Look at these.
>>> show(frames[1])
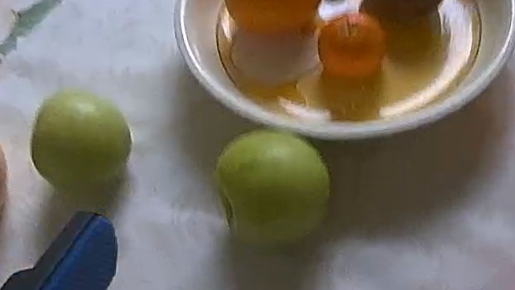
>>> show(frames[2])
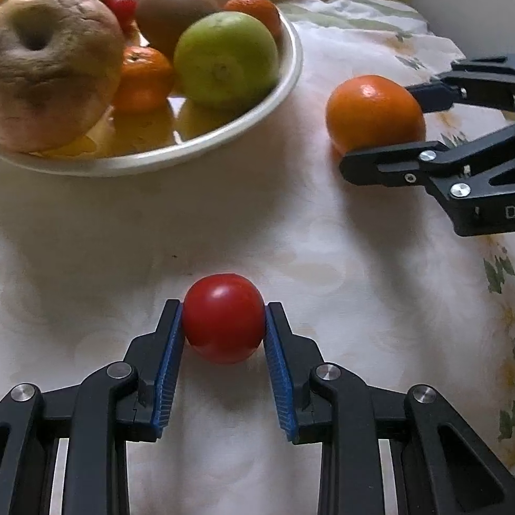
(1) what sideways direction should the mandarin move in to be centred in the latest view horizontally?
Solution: right
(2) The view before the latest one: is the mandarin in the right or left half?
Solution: right
